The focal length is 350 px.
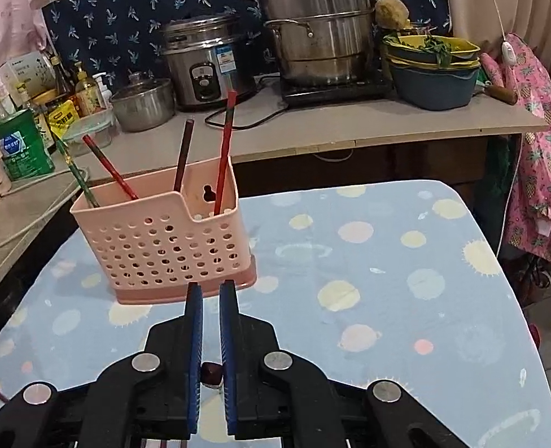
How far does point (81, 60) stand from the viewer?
3.550 ft

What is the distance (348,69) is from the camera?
2.557 ft

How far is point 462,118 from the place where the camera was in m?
0.67

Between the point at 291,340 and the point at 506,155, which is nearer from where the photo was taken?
the point at 291,340

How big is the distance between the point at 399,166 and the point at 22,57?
4.118ft

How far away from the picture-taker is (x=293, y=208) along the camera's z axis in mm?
541

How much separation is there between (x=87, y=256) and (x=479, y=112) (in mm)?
863

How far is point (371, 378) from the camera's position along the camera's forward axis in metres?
0.29

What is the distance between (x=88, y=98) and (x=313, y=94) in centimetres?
72.6

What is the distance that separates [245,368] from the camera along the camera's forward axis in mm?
79

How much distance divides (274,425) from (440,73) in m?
0.76

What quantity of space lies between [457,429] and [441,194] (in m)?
0.36

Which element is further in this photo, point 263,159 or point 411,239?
point 263,159

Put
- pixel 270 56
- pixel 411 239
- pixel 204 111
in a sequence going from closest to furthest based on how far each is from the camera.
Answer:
pixel 411 239 → pixel 204 111 → pixel 270 56

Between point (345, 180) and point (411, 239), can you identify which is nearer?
point (411, 239)

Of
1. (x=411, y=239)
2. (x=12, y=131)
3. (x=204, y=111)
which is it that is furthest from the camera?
(x=204, y=111)

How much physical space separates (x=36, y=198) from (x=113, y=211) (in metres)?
0.41

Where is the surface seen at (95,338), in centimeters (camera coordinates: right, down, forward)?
(-21.4, 14.5, 37.1)

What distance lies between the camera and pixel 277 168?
28.75 inches

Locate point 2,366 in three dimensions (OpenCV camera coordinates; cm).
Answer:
(-35.0, 20.0, 33.1)

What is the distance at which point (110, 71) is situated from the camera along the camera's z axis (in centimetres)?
113.2

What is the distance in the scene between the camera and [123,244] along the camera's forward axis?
366mm

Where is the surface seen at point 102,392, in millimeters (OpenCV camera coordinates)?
(-35, 37, 62)
